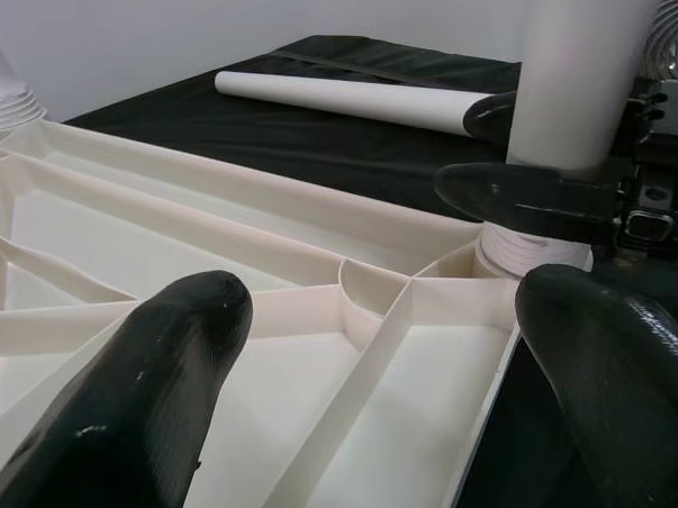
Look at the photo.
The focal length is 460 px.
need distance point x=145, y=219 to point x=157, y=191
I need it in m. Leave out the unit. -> 0.039
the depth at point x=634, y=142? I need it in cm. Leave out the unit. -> 16.5
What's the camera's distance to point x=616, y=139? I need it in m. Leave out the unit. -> 0.185
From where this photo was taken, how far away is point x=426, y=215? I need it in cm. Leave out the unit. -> 25.1
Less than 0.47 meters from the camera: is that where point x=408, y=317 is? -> Yes.
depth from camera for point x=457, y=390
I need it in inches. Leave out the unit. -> 7.5
